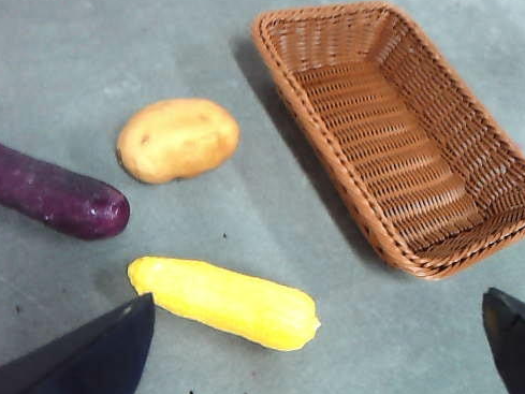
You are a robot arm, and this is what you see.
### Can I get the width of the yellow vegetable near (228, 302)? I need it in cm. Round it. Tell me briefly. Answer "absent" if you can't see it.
Around 4 cm across.

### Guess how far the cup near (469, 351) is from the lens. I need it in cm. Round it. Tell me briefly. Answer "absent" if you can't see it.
absent

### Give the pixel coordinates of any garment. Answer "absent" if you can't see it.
absent

